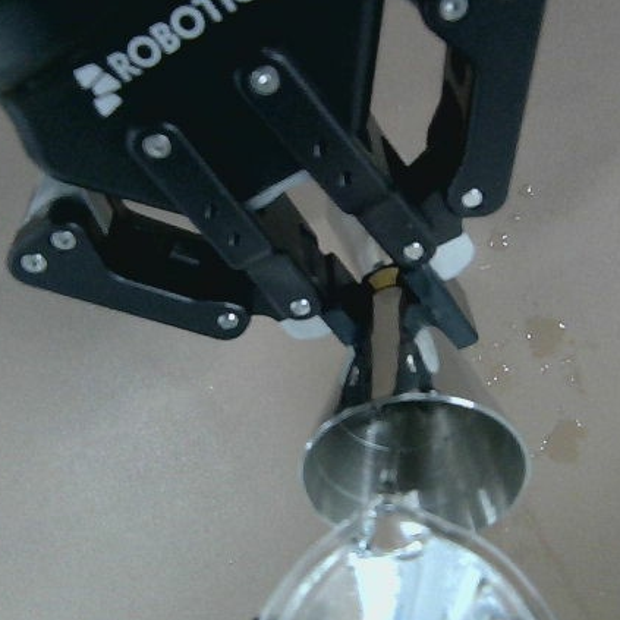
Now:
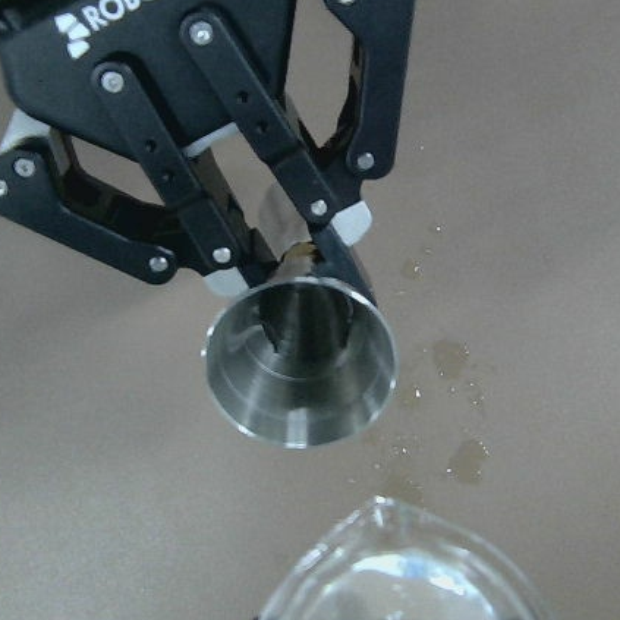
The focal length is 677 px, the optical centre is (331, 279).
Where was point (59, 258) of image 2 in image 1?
hidden
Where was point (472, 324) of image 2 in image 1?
[568, 298]
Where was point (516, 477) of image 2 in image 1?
[614, 454]
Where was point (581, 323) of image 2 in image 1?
out of view
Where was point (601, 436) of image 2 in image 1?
out of view
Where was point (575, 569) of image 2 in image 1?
out of view
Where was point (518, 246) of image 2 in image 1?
out of view
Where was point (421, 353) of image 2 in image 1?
[511, 331]
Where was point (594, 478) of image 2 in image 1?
out of view
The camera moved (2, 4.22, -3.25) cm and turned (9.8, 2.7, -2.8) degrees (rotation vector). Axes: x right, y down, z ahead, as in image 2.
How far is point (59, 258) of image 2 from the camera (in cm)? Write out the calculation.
In image 1: hidden, so can't triangulate
Estimated depth ~ 35.0 cm
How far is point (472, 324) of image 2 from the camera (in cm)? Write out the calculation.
In image 1: (568, 298)
Lens distortion: small
Without the rotation = (568, 298) rotated by (-9.8, -2.7, 2.8) degrees = (533, 425)
Shift in y = 425 - 324 = 101 px
Pixels from centre = 425 - 279 = 146 px
Depth = (focal length * move down - pixels from centre * move ahead) / shift = (677 * 4.22 - 146 * (-3.25)) / 101 = (2856.94 - (-474.5)) / 101 = 3331.44 / 101 = 33.0 cm
